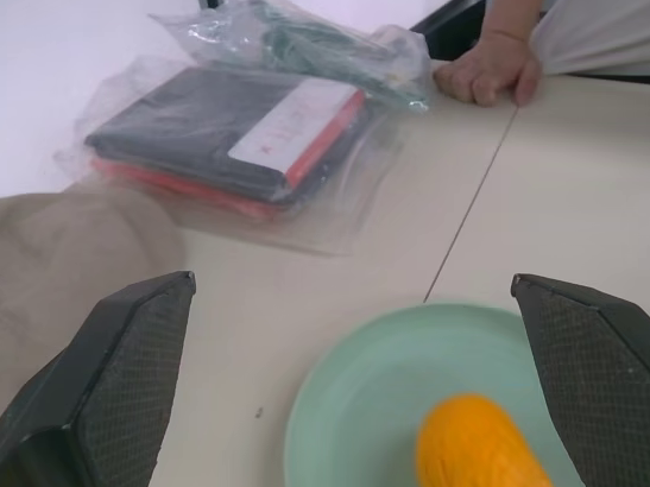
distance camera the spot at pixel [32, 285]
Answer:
29.9 centimetres.
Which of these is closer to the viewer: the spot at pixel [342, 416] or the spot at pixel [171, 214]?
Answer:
The spot at pixel [342, 416].
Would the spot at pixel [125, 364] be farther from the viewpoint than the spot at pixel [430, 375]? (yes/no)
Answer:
No.
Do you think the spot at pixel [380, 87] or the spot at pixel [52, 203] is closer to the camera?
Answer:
The spot at pixel [52, 203].
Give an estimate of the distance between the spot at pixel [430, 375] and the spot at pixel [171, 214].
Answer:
26.9 centimetres.
